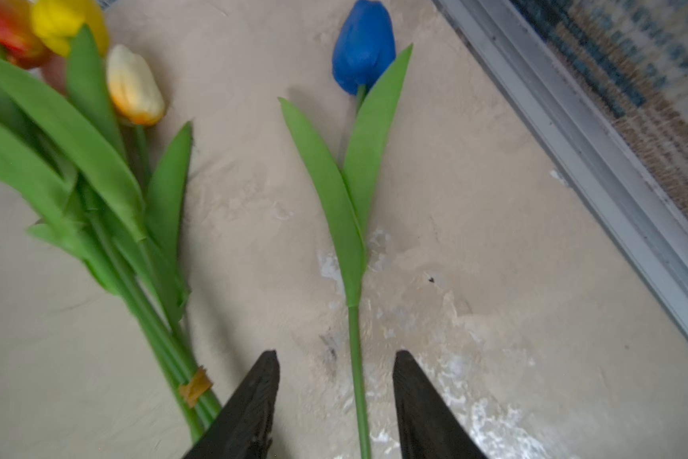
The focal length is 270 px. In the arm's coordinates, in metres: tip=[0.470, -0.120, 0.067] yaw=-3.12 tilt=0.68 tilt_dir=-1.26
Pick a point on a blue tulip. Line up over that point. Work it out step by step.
Blue tulip: at (365, 46)
Going straight down, the gripper lands at: (354, 338)
Offset right in the picture ≈ 0.013 m
Offset up in the picture ≈ 0.132 m
Picture right, in the arm's axes = (cos(yaw), sin(yaw)) = (cos(-3.12), sin(-3.12)) = (-1.000, -0.022)
Picture up, in the arm's axes = (-sin(yaw), cos(yaw)) = (0.022, -1.000)
Move = offset right × picture right + offset up × picture up = 0.013 × (-1.000, -0.022) + 0.132 × (0.022, -1.000) = (-0.010, -0.132) m
Target = tip + move = (0.470, -0.120) + (-0.010, -0.132) = (0.460, -0.252) m
Distance to move = √((-0.010)² + (-0.132)²) = 0.132 m
Already lined up (within 0.02 m)? 0.132 ≥ 0.02, so no
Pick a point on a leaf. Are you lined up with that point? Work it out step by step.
Leaf: at (312, 147)
Going straight down, the gripper lands at: (354, 338)
Offset right in the picture ≈ -0.018 m
Offset up in the picture ≈ 0.092 m
Picture right, in the arm's axes = (cos(yaw), sin(yaw)) = (cos(-3.12), sin(-3.12)) = (-1.000, -0.022)
Picture up, in the arm's axes = (-sin(yaw), cos(yaw)) = (0.022, -1.000)
Move = offset right × picture right + offset up × picture up = -0.018 × (-1.000, -0.022) + 0.092 × (0.022, -1.000) = (0.020, -0.092) m
Target = tip + move = (0.470, -0.120) + (0.020, -0.092) = (0.490, -0.212) m
Distance to move = √(0.020² + (-0.092)²) = 0.094 m
Lined up (within 0.02 m)? 0.094 ≥ 0.02, so no
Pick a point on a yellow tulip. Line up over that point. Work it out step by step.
Yellow tulip: at (65, 8)
Going straight down, the gripper lands at: (354, 338)
Offset right in the picture ≈ -0.154 m
Offset up in the picture ≈ 0.170 m
Picture right, in the arm's axes = (cos(yaw), sin(yaw)) = (cos(-3.12), sin(-3.12)) = (-1.000, -0.022)
Picture up, in the arm's axes = (-sin(yaw), cos(yaw)) = (0.022, -1.000)
Move = offset right × picture right + offset up × picture up = -0.154 × (-1.000, -0.022) + 0.170 × (0.022, -1.000) = (0.158, -0.167) m
Target = tip + move = (0.470, -0.120) + (0.158, -0.167) = (0.628, -0.287) m
Distance to move = √(0.158² + (-0.167)²) = 0.230 m
Already lined up (within 0.02 m)? 0.230 ≥ 0.02, so no
